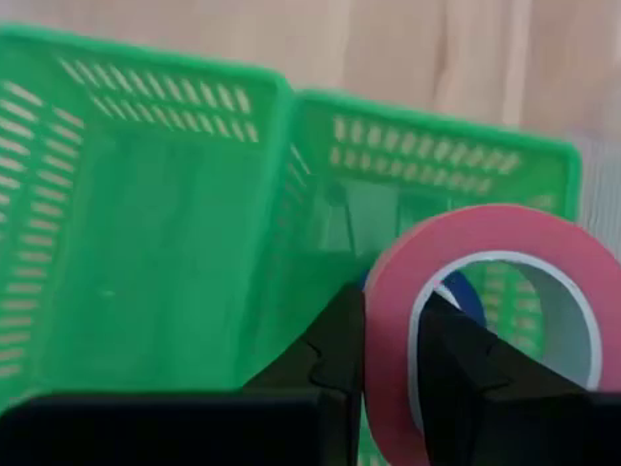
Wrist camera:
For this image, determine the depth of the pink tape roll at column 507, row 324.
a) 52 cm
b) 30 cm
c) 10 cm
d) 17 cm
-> d)
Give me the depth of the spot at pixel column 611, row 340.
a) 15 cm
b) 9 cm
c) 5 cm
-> b)
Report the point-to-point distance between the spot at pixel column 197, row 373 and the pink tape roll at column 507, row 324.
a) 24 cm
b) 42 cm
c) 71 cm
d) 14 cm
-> d)
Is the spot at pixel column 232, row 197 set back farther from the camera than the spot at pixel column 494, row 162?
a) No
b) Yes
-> b)
